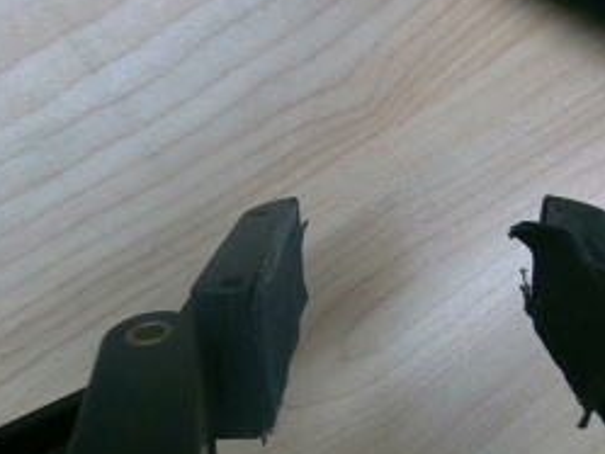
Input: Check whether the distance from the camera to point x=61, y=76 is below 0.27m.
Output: yep
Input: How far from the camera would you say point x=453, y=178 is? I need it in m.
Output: 0.152m
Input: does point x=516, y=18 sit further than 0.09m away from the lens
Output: yep
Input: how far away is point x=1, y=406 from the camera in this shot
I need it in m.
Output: 0.144m
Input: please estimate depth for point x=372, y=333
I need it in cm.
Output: 14.7cm
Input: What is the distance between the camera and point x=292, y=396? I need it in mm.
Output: 146mm
